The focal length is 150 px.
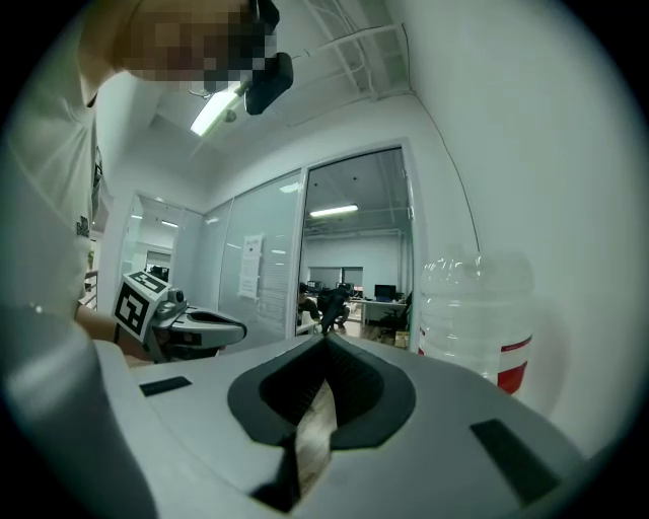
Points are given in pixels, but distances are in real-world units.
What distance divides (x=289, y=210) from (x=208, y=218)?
6.561 ft

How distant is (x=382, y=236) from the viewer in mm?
4465

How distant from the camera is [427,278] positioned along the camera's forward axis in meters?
0.302

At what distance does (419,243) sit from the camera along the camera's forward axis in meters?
0.851

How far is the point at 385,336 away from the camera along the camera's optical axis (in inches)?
125.77

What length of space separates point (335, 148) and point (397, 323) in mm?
3539

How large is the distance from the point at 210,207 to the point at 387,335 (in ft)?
15.013

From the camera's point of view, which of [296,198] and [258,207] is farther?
[258,207]

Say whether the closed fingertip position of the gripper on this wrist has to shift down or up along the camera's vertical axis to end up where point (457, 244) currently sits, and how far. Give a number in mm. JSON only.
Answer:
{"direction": "up", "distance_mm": 133}

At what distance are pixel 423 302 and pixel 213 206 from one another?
3098 millimetres

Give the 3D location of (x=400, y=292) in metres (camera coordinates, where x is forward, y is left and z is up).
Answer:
(4.008, -2.082, -0.943)

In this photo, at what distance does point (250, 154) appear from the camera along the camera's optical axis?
1970 mm

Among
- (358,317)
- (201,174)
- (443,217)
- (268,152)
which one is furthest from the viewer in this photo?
(358,317)

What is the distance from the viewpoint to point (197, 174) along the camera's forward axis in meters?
2.283

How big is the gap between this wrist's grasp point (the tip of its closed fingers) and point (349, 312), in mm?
4364

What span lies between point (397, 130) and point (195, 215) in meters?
3.387

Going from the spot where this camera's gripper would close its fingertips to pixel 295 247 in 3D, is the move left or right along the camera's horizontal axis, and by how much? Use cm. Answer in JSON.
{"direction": "left", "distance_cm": 24.6}

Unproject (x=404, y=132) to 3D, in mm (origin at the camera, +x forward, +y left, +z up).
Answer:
(962, -640, 1033)

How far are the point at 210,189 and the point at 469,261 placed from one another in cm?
377.3

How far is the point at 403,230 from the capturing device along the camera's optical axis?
4.210 m

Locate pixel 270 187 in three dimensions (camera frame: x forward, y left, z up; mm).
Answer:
(1593, 626, 813)

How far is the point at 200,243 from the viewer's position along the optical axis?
232.1cm

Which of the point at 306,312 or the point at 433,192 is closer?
the point at 433,192

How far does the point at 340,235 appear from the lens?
5.073 meters

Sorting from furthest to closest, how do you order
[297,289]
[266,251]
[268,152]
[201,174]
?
[201,174], [268,152], [266,251], [297,289]

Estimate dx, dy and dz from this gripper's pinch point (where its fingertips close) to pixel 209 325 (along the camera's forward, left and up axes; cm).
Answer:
(6.5, 15.2, -3.9)

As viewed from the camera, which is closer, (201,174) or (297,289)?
(297,289)
